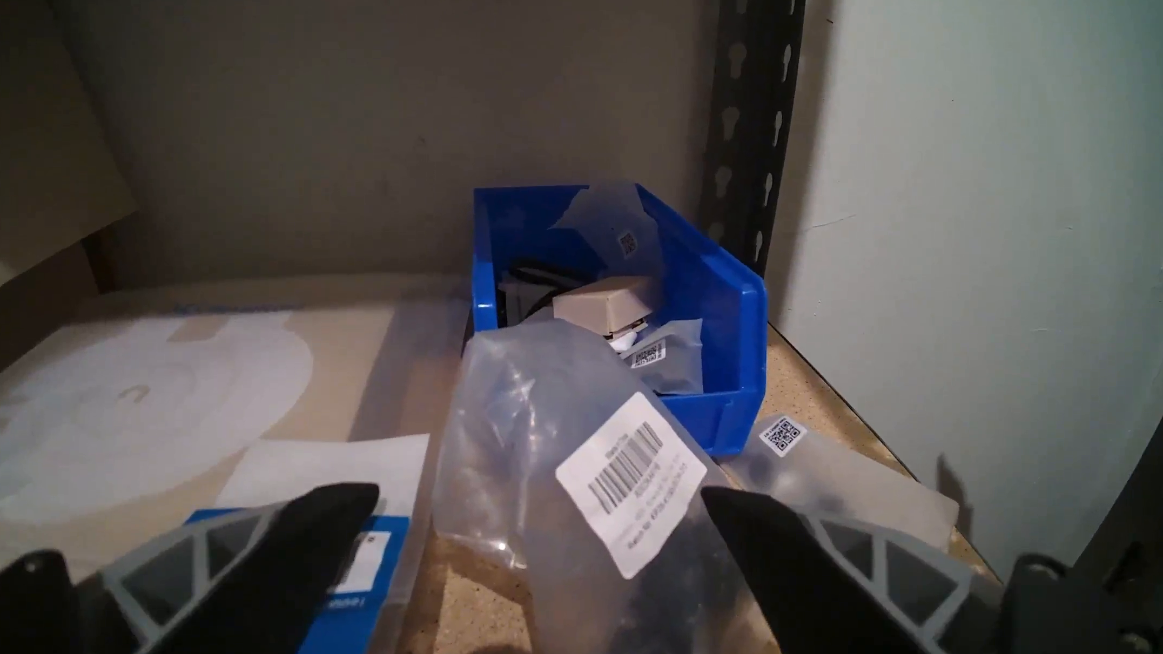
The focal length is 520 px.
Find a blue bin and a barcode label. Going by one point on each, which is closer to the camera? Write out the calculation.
Blue bin: pixel (711, 287), depth ≈ 21.3 cm
Barcode label: pixel (634, 477), depth ≈ 13.0 cm
Comparison: 13.0 < 21.3
Answer: barcode label
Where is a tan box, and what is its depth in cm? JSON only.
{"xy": [605, 306], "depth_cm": 24.2}
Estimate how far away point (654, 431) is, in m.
0.143
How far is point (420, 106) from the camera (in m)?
0.322
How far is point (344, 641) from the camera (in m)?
0.084
